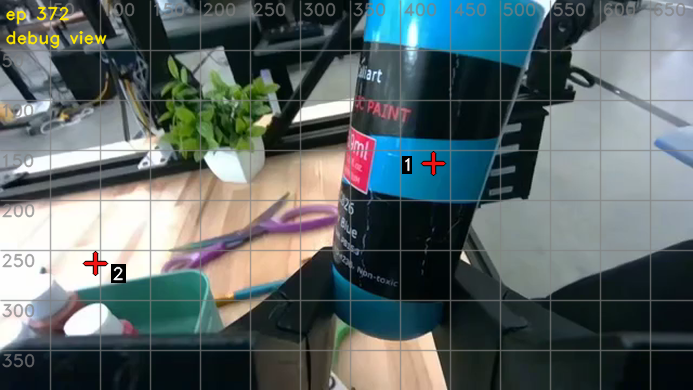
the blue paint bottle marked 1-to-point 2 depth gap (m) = 0.363
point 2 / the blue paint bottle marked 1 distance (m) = 0.501
